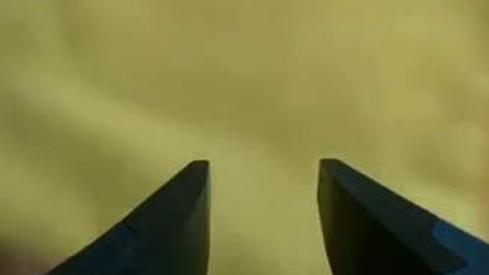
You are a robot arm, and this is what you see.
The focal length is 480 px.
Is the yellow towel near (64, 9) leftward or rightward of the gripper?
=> left
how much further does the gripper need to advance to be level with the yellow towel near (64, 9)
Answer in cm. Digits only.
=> 6.3
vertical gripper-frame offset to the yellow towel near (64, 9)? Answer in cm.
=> up by 2.8
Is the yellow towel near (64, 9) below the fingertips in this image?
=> no
